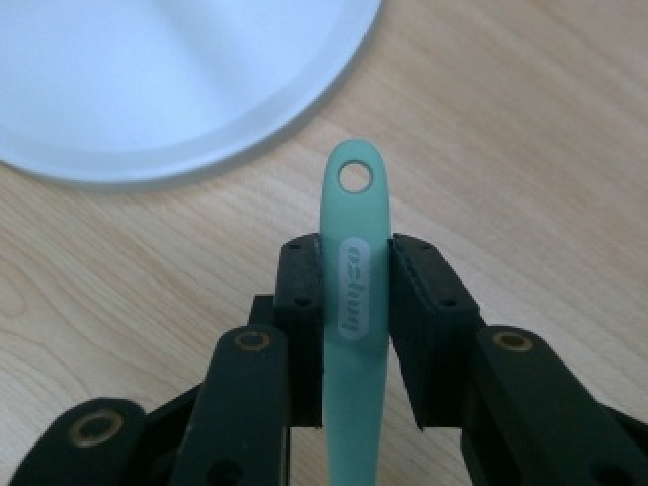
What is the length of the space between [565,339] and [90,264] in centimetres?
17.7

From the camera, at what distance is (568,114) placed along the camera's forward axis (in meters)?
0.170

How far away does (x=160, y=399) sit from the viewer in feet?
0.512

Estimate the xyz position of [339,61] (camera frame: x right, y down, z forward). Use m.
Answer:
(0.006, -0.068, 0.165)

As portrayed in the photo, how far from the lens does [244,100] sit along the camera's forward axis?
164mm

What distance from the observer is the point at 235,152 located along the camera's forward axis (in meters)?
0.160

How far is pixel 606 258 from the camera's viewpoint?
161 millimetres

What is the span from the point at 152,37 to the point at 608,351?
205mm

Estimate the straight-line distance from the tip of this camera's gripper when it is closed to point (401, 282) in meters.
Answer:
0.022

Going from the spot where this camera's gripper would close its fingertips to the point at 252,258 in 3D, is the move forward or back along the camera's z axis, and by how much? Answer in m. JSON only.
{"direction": "forward", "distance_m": 0.051}

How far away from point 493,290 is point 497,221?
26 mm

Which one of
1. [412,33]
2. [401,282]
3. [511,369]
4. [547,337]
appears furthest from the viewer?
[412,33]

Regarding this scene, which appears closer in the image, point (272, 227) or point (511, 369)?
point (511, 369)

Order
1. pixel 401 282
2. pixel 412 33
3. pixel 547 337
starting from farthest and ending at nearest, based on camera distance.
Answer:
pixel 412 33 > pixel 547 337 > pixel 401 282

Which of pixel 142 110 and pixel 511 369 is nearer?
pixel 511 369

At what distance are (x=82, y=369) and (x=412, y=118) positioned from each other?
0.510ft

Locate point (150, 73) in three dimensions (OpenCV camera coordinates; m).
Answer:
(-0.066, -0.065, 0.167)

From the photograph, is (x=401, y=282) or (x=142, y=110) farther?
(x=142, y=110)

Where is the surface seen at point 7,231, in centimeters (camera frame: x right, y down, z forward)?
(-12.3, -0.4, 16.7)

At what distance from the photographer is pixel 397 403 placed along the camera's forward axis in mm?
154

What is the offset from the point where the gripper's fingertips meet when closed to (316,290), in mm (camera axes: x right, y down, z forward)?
(-8, 2, -31)

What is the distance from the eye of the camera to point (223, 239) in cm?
16.5

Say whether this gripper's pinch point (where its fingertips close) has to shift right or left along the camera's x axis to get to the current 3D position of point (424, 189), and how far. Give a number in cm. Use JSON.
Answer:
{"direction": "right", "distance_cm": 3.1}

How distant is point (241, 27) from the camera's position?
169 mm

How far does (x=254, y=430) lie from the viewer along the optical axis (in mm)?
53

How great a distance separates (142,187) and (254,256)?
0.163 feet

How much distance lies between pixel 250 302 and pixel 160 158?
0.204ft
